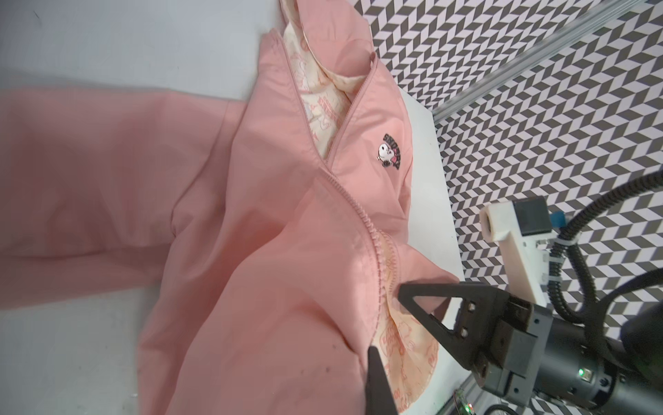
- true distance the spot at 496,324 to the spot at 182,286 (centimeters): 24.9
- estimated depth of the spot at 516,285 (centimeters): 18.7
- distance from camera to the spot at 182,286 (centimeters): 19.0
- camera depth of the spot at 496,324 (centimeters): 17.4
